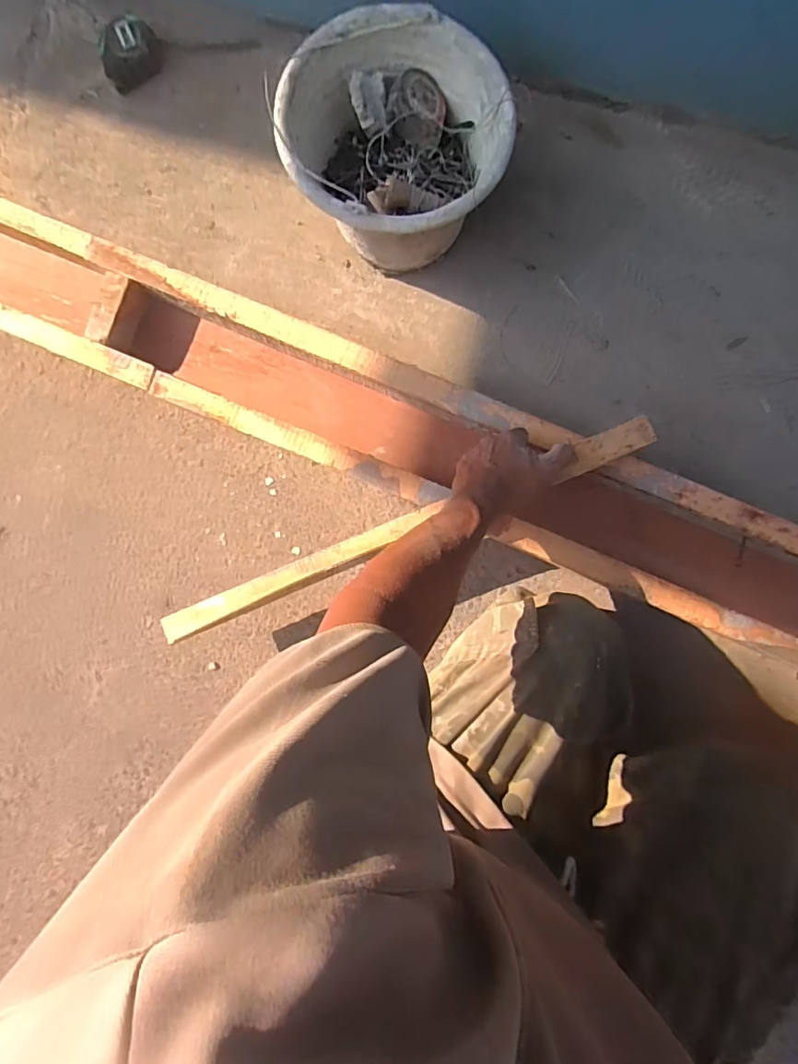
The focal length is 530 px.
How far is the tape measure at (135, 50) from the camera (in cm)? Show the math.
Opposite edges: (108, 22), (148, 80)
Actual size ≈ 9.8 cm
Apparent size = √((148 − 108)² + (80 − 22)²) = 70 px
Depth = focal length × actual size ÷ apparent size = 530 × 9.8 ÷ 70 = 74.2 cm
